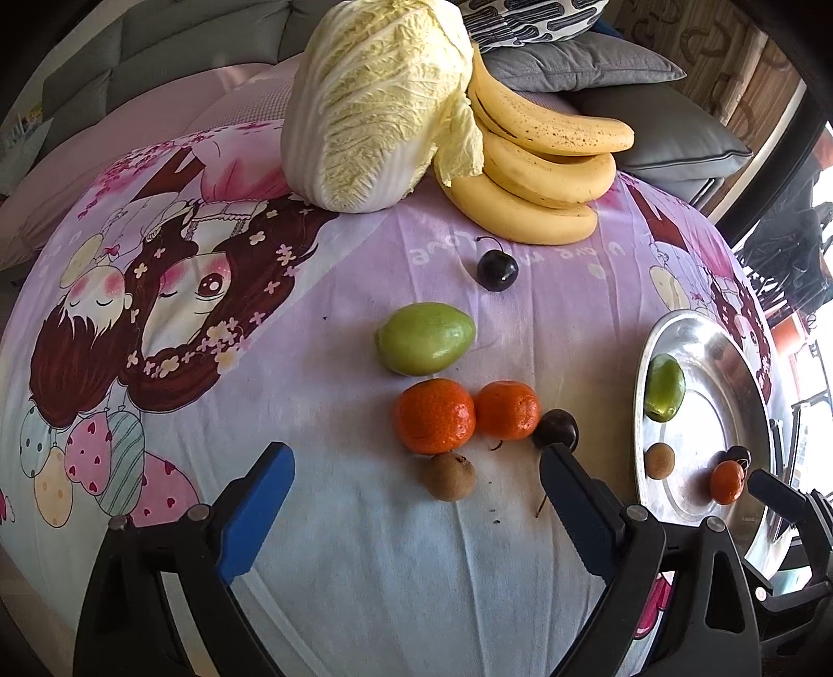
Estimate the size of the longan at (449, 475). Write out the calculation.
Real size ~ 2.4 cm
Opposite edges: (431, 494), (467, 459)
Size in the image = sqrt((467 - 431)**2 + (494 - 459)**2) = 50 px
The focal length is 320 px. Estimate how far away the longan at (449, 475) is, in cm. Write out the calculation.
Depth = focal length * real size / size in the image = 320 * 2.4 / 50 = 15.4 cm
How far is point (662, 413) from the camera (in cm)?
16.6
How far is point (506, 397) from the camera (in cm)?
15.5
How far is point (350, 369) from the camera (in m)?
0.18
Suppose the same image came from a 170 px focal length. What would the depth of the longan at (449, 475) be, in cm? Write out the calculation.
Depth = focal length * real size / size in the image = 170 * 2.4 / 50 = 8.2 cm
